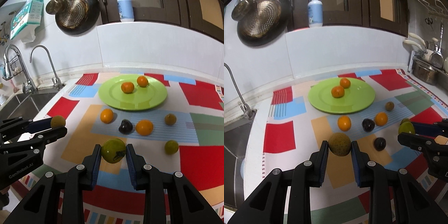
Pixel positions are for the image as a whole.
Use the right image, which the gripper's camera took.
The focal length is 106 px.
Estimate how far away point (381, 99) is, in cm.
33.2
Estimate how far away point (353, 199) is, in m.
0.135
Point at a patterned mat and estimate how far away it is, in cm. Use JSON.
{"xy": [279, 136], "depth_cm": 23.1}
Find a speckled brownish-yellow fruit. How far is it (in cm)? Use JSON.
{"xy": [340, 144], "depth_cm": 10.9}
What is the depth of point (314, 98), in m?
0.317
